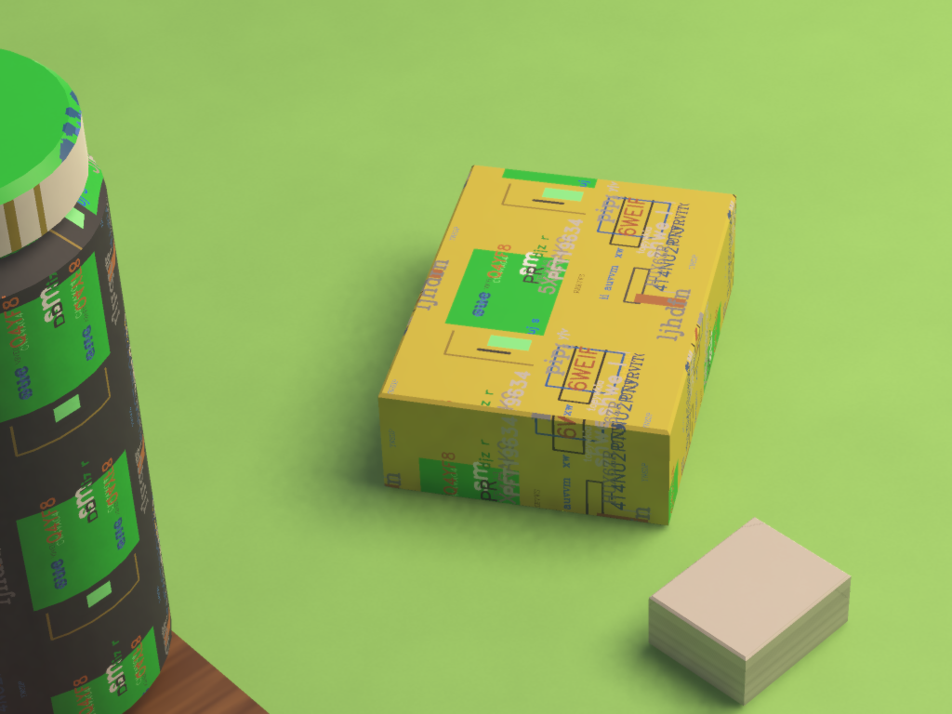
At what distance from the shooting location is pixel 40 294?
0.50 m

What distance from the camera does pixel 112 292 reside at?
0.52 m

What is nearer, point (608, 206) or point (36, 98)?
point (36, 98)

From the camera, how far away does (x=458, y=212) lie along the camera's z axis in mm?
669

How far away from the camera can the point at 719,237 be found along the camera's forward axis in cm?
65.7

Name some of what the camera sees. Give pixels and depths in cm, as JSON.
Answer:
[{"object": "block", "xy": [748, 610], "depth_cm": 57.9}]

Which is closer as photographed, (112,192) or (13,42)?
(112,192)

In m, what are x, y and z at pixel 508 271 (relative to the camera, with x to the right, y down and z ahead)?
(0.008, -0.021, 0.650)

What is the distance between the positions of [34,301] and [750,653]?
0.567 feet

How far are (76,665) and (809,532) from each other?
6.78 inches

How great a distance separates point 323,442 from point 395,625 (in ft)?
0.21

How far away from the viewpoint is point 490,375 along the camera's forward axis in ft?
2.04

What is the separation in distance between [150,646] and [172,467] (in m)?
0.08

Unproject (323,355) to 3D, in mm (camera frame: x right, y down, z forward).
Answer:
(-38, 0, 674)

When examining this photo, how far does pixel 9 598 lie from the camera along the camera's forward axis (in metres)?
0.54

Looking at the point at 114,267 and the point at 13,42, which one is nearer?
the point at 114,267

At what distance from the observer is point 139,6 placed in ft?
2.63

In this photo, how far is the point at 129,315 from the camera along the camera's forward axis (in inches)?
27.11
